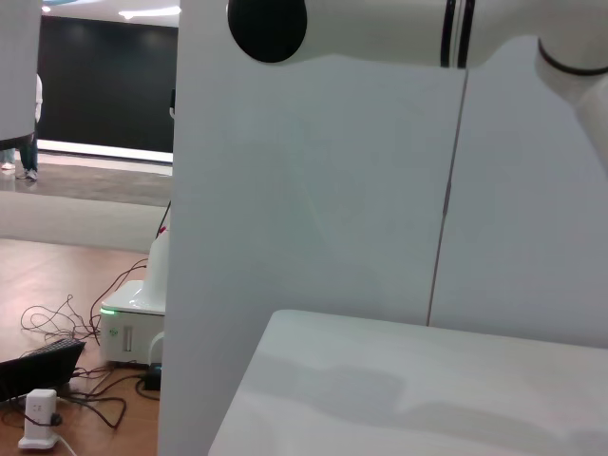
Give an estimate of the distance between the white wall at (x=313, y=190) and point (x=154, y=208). around 365.4cm
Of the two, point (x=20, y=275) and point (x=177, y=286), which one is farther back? point (x=20, y=275)
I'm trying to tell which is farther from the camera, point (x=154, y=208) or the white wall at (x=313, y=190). point (x=154, y=208)
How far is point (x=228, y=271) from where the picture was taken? around 81.1cm
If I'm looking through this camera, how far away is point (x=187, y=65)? around 76.2cm
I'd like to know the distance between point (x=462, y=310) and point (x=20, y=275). around 248.0cm
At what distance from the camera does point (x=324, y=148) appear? around 76.9cm
